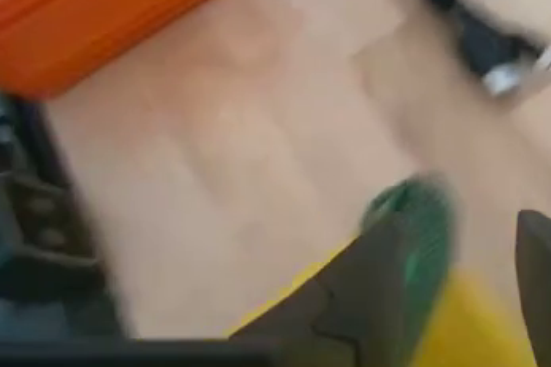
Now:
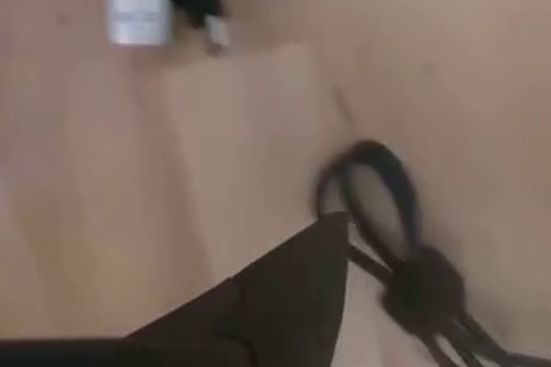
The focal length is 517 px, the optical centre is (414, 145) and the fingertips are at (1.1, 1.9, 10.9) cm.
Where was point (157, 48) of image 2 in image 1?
[513, 92]
